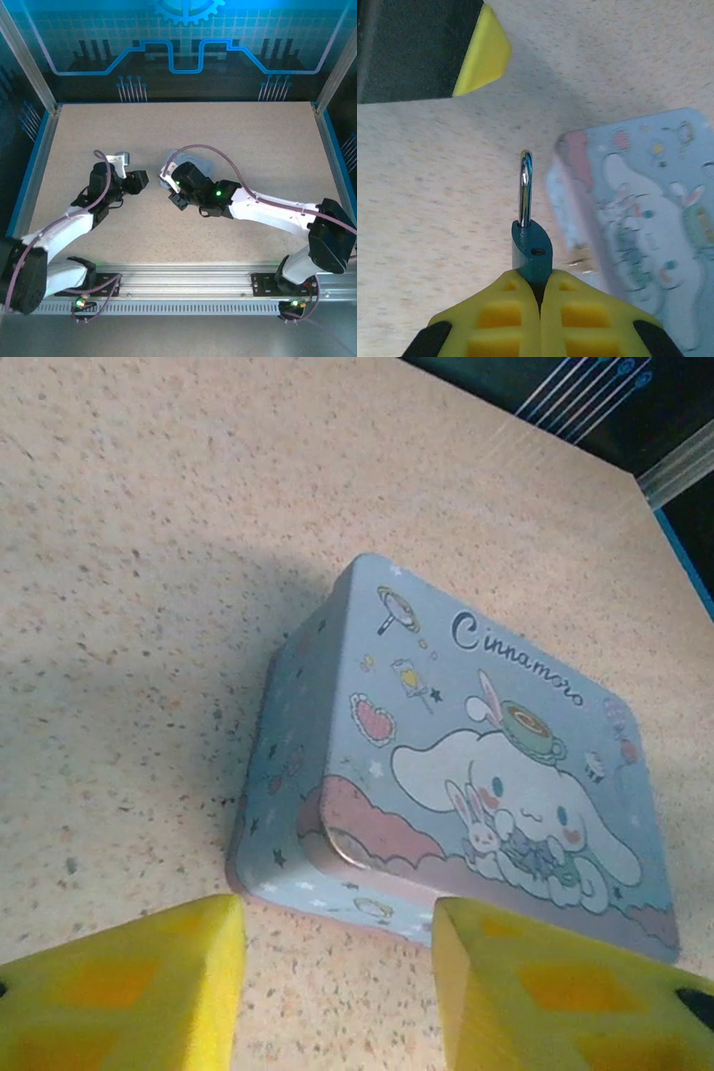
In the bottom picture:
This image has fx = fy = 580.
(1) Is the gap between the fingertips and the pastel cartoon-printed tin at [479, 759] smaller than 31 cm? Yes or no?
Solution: Yes
